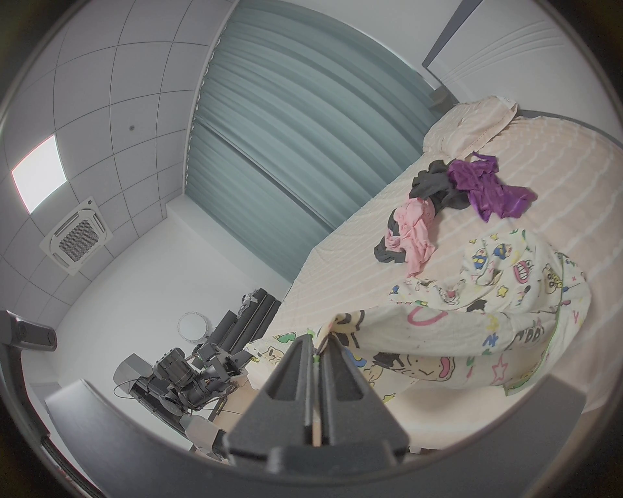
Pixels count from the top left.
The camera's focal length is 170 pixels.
| depth to the surface at <302, 99> (meters) | 1.24 |
| the surface at <293, 227> z-depth (meters) | 2.26 |
| the surface at <269, 293> z-depth (meters) | 2.87 |
| deeper object, the surface at <280, 215> vs the surface at <340, 243> | surface at <280, 215> |
| which farther the surface at <256, 152> or the surface at <214, 192> | surface at <214, 192> |
